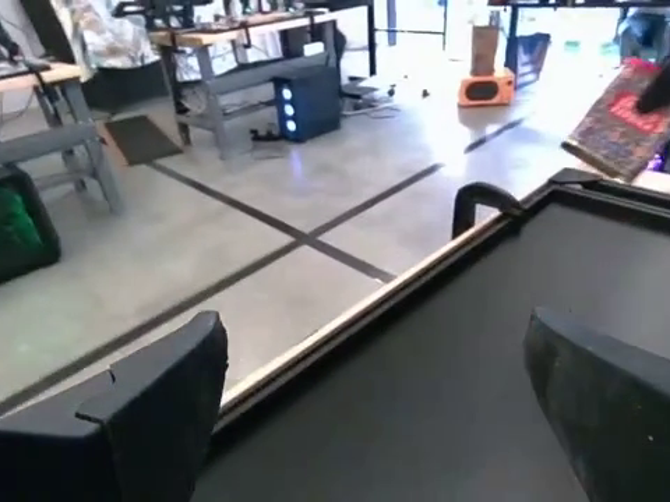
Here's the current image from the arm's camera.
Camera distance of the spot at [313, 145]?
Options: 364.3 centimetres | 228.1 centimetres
364.3 centimetres

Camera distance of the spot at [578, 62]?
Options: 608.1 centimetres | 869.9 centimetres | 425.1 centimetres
425.1 centimetres

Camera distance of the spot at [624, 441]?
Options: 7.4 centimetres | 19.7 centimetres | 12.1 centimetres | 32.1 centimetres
7.4 centimetres

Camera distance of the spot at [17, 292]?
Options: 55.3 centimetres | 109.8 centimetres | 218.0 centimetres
218.0 centimetres

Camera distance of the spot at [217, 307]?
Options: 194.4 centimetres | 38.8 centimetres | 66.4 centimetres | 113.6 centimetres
194.4 centimetres

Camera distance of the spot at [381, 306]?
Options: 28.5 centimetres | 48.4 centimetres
48.4 centimetres

